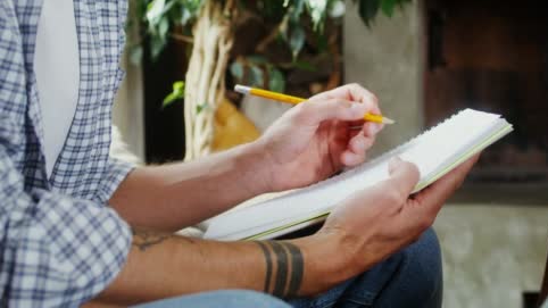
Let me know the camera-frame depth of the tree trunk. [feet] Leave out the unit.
7.9
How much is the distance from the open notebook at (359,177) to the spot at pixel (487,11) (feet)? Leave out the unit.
4.9
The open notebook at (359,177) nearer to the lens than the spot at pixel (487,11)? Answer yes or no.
Yes.
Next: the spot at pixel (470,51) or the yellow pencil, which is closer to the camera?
yellow pencil
